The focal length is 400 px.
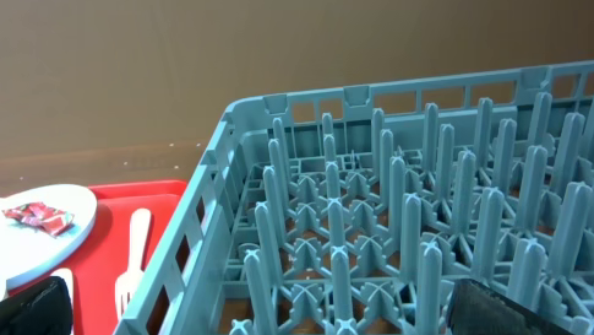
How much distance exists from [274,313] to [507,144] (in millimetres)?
281

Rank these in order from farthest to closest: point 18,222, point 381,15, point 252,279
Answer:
1. point 381,15
2. point 18,222
3. point 252,279

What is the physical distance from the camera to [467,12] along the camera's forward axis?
0.550m

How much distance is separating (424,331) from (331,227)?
0.116m

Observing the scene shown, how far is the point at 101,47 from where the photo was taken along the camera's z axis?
570 mm

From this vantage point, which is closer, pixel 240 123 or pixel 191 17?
pixel 240 123

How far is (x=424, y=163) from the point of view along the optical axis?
45.1 centimetres

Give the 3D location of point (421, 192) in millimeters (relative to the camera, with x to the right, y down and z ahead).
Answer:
(126, 25, 420)

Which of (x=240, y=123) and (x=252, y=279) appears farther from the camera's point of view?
(x=240, y=123)

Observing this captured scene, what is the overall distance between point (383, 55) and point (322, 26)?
0.098 m

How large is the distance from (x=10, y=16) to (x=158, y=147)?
294 mm

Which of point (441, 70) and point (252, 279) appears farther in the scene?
point (441, 70)

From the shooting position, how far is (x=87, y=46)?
569 millimetres

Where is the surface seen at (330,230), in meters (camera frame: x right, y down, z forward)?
(0.028, 0.055, 0.360)

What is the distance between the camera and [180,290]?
0.830ft

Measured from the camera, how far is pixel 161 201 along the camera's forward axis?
0.475 metres

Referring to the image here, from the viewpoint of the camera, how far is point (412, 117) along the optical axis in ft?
1.533

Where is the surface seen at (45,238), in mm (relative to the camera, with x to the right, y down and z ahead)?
(-266, 76, 399)

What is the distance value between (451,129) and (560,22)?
327mm

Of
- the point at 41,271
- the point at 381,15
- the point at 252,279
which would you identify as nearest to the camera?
the point at 252,279

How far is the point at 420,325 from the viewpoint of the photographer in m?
0.269

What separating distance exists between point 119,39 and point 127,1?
58mm

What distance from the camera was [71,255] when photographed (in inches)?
15.73
